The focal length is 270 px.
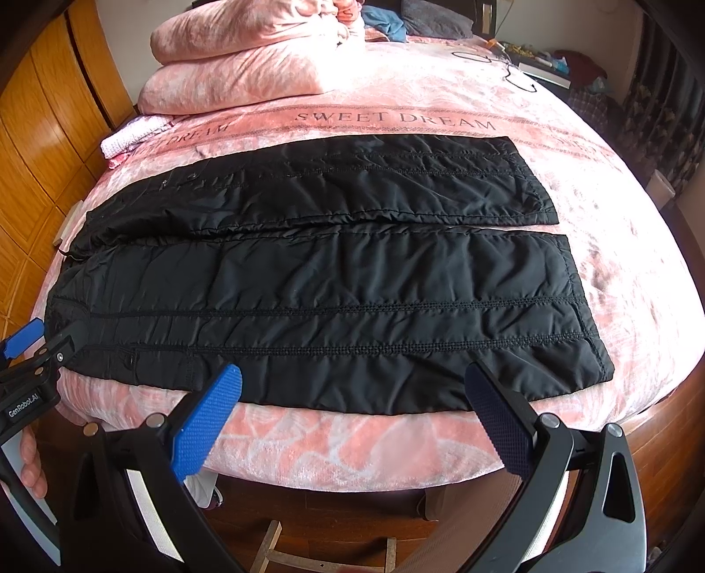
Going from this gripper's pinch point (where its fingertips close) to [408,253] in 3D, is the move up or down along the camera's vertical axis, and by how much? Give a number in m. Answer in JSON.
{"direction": "up", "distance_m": 0.074}

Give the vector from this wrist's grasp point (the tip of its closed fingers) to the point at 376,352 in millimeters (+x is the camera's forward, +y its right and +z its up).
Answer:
(105, 19, -20)

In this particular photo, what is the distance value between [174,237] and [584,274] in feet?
1.85

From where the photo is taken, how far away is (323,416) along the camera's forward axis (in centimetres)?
21.5

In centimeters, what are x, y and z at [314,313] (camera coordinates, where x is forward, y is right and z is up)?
(25.7, -3.8, -2.3)

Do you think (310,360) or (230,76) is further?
(230,76)

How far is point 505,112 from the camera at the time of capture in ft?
1.56

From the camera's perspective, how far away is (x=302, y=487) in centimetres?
19.1

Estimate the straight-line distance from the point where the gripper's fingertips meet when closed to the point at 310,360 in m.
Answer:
0.12

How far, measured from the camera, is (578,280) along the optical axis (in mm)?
245

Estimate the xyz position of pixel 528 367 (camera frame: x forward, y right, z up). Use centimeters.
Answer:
(20.2, 15.9, -7.2)

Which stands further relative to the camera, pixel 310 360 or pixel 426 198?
pixel 426 198

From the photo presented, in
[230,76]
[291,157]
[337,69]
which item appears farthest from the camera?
[337,69]

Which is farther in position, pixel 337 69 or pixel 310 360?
pixel 337 69

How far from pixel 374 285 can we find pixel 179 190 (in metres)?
0.36

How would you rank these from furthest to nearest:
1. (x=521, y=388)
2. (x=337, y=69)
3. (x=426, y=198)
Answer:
(x=337, y=69)
(x=426, y=198)
(x=521, y=388)

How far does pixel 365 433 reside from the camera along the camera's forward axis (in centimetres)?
20.5

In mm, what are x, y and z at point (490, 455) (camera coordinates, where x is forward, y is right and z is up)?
(183, 120, -146)

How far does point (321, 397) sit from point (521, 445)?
182 mm

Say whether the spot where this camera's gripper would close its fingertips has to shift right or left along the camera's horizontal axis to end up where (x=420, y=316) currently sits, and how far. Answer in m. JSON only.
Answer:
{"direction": "right", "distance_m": 0.060}

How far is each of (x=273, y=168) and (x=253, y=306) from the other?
8.49 inches

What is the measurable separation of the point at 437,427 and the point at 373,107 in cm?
57.6

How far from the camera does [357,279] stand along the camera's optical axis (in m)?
0.27

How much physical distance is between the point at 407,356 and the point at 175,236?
0.34 meters

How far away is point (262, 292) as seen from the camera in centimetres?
27.3

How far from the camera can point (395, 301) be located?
25.6cm

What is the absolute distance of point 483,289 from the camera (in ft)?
0.82
